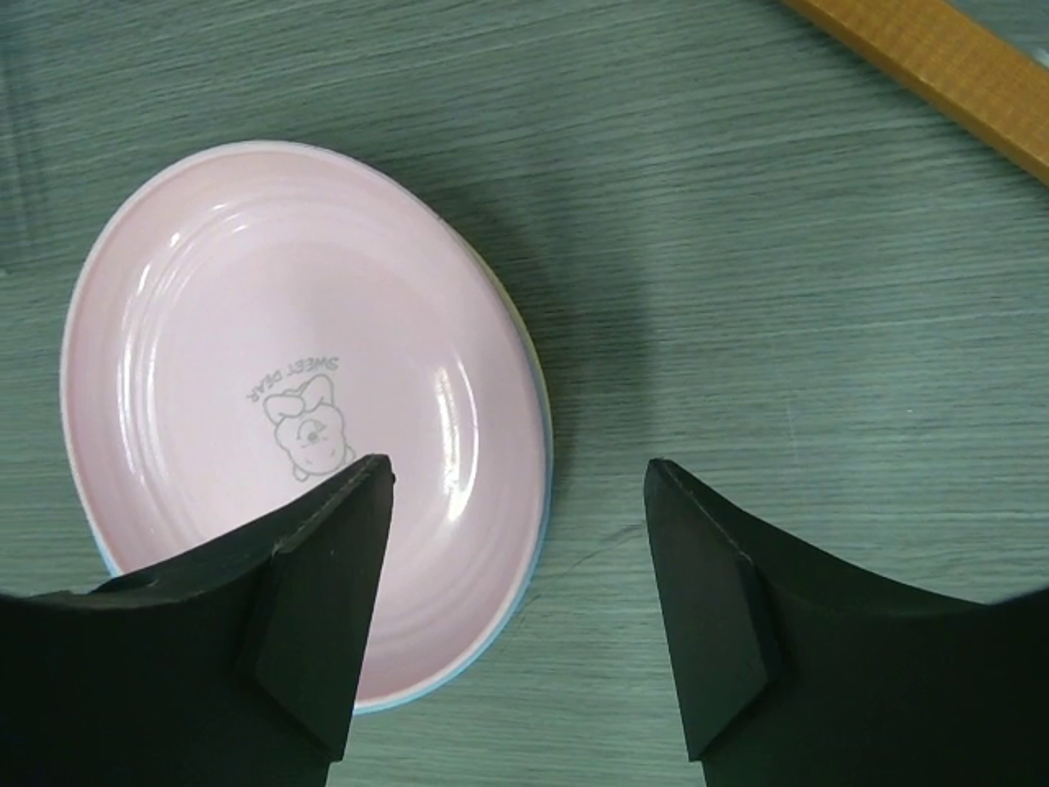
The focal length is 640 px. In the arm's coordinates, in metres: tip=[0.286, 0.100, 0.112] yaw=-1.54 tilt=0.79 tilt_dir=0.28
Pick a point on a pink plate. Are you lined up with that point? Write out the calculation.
Pink plate: at (197, 295)
Where the gripper would land if it went straight down: (564, 427)
Error right in the image: about -0.141 m
Error up in the image: about 0.043 m
Image right, in the arm's axes = (cos(yaw), sin(yaw)) = (cos(-1.54), sin(-1.54)) = (0.031, -1.000)
Image up, in the arm's axes = (-sin(yaw), cos(yaw)) = (1.000, 0.031)
Move = error right * image right + error up * image up = -0.141 * (0.031, -1.000) + 0.043 * (1.000, 0.031) = (0.039, 0.142) m
Target = tip + move = (0.286, 0.100) + (0.039, 0.142) = (0.325, 0.242) m
Distance to move = sqrt(0.039^2 + 0.142^2) = 0.147 m
Lined up (within 0.02 m)? 0.147 >= 0.02, so no
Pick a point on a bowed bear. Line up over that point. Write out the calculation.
Bowed bear: at (312, 435)
Where the gripper would land if it went straight down: (564, 427)
Error right in the image: about -0.097 m
Error up in the image: about -0.008 m
Image right, in the arm's axes = (cos(yaw), sin(yaw)) = (cos(-1.54), sin(-1.54)) = (0.031, -1.000)
Image up, in the arm's axes = (-sin(yaw), cos(yaw)) = (1.000, 0.031)
Move = error right * image right + error up * image up = -0.097 * (0.031, -1.000) + (-0.008) * (1.000, 0.031) = (-0.011, 0.097) m
Target = tip + move = (0.286, 0.100) + (-0.011, 0.097) = (0.275, 0.197) m
Distance to move = sqrt((-0.011)^2 + 0.097^2) = 0.098 m
Lined up to begin with (within 0.02 m)? 0.098 >= 0.02, so no
